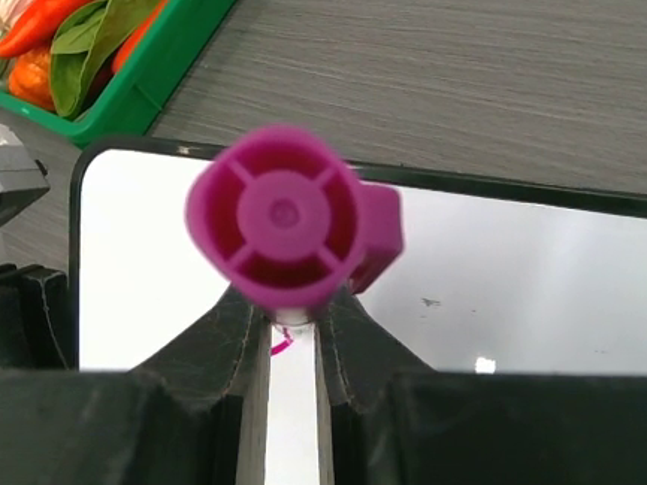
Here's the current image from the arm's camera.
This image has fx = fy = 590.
Between point x=468, y=191 and point x=33, y=348, the one that comes first in depth is point x=468, y=191.
In this image, the depth of point x=192, y=81 is roughly 479 millimetres.
Between point x=166, y=214 and point x=598, y=466, the one closer to the camera is point x=598, y=466.
Measured from the camera, point x=454, y=167 is 378 millimetres away.
Seen from the camera, point x=619, y=299 lies at a depth of 156 millimetres.
